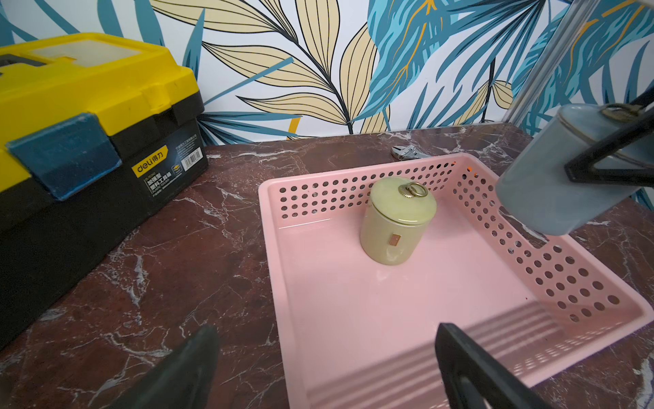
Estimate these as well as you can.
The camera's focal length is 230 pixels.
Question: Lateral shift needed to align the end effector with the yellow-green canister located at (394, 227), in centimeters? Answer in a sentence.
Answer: Measured sideways from the fingers, the position of the yellow-green canister located at (394, 227) is 7.8 cm to the right.

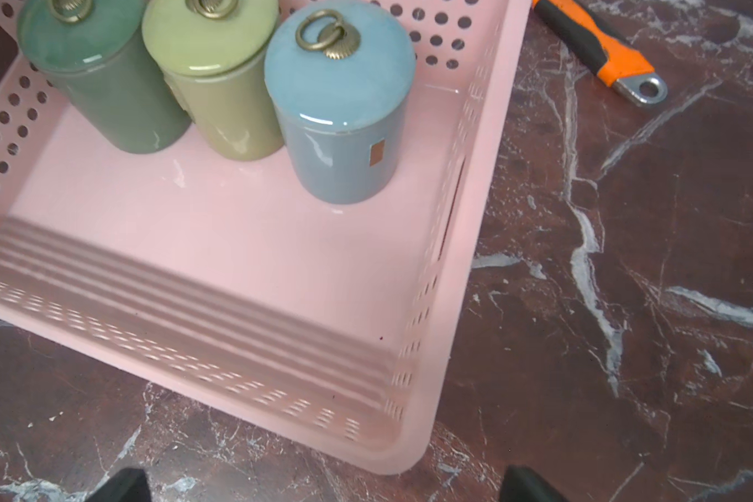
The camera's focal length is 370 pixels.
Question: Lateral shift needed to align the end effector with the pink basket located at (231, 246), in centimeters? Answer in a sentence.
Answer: Measured sideways from the fingers, the position of the pink basket located at (231, 246) is 6.7 cm to the left.

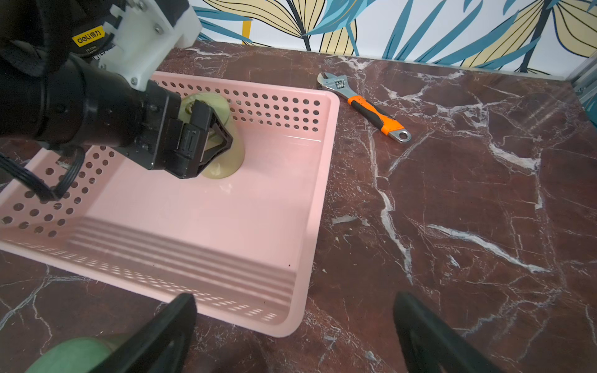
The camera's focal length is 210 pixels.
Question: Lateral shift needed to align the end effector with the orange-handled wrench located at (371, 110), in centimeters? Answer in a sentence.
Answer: Measured sideways from the fingers, the position of the orange-handled wrench located at (371, 110) is 12.8 cm to the right.

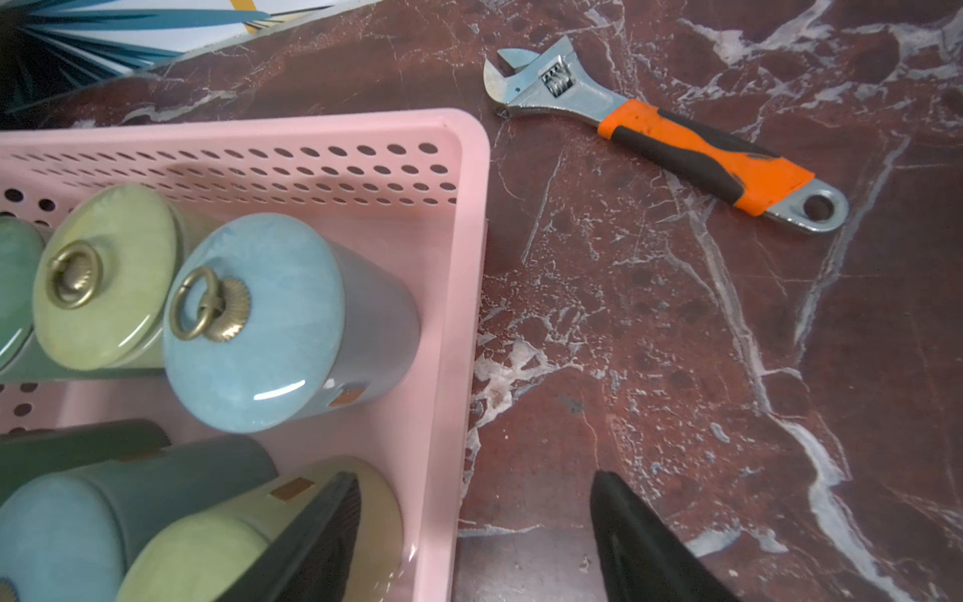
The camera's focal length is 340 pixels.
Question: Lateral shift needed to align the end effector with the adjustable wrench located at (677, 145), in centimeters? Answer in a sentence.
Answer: Measured sideways from the fingers, the position of the adjustable wrench located at (677, 145) is 10.7 cm to the right.

